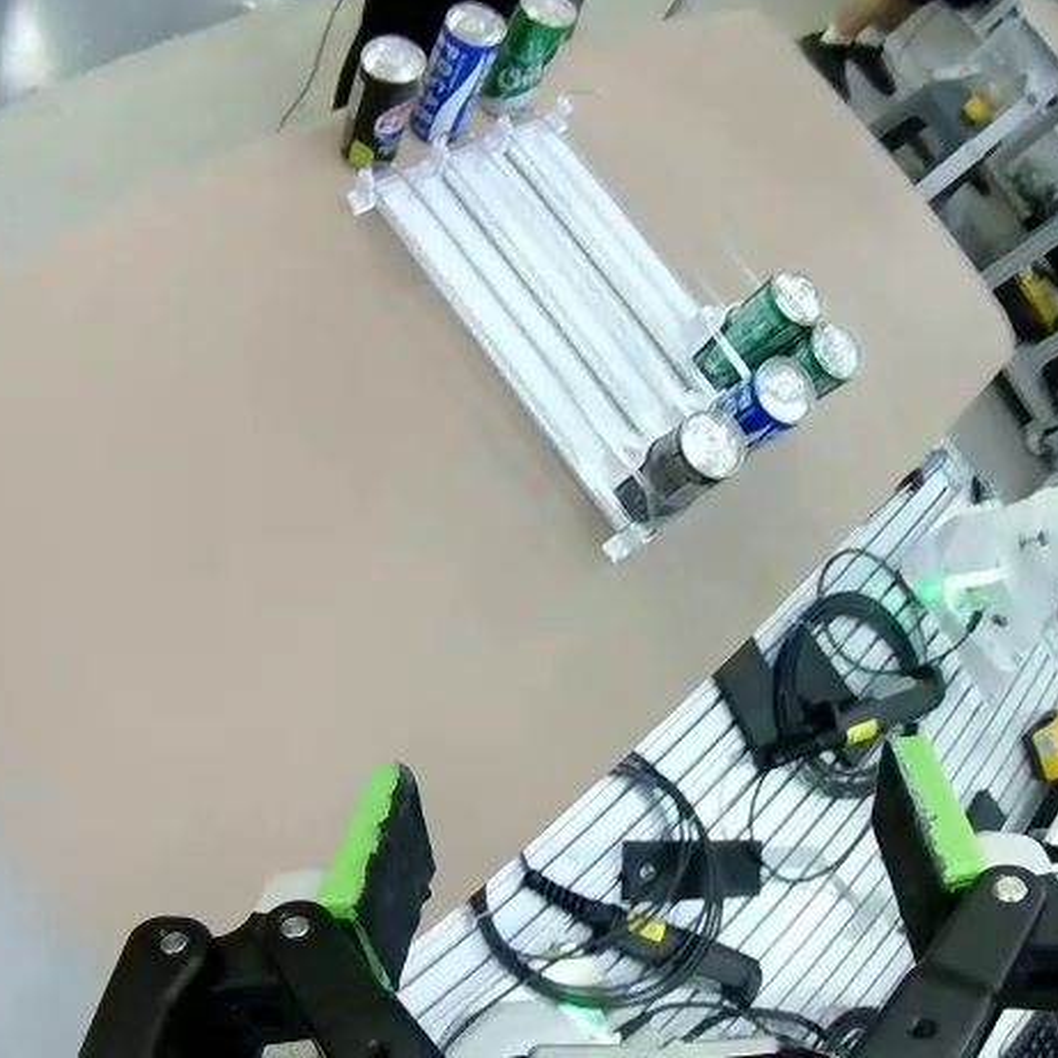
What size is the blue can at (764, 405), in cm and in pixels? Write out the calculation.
Real size ≈ 6.5 cm
Edges: (739, 425), (806, 373)
Size in pixels = √((806 − 739)² + (425 − 373)²) = 85 px
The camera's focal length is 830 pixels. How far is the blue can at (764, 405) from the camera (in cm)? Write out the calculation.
Distance = focal length × real size / size in pixels = 830 × 6.5 / 85 = 63.5 cm
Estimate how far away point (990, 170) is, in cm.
258.7
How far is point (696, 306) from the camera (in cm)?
76.4
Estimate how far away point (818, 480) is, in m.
0.770
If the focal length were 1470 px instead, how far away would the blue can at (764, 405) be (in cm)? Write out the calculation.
Distance = focal length × real size / size in pixels = 1470 × 6.5 / 85 = 112.4 cm
